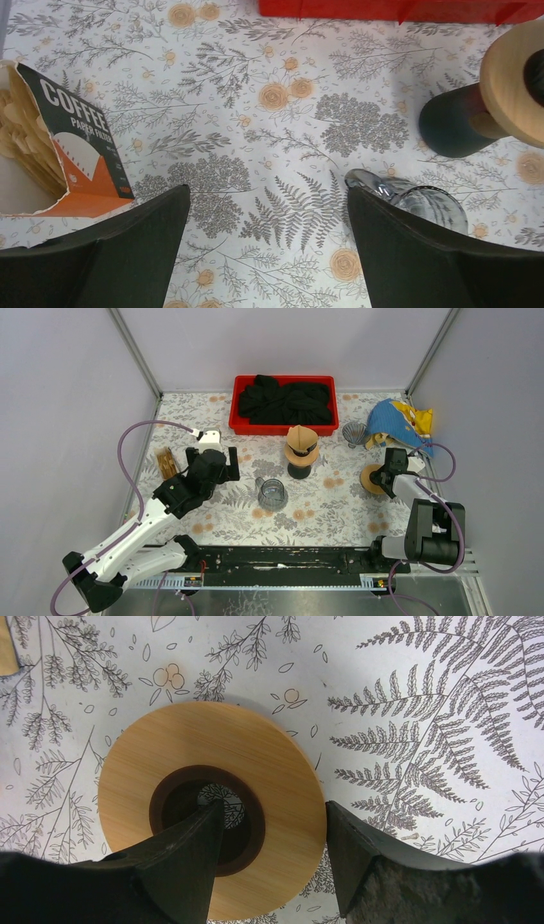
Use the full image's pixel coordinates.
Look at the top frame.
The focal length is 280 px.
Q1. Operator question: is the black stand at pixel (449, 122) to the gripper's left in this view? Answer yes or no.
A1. No.

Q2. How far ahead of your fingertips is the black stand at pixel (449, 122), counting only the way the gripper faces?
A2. ~15.9 cm.

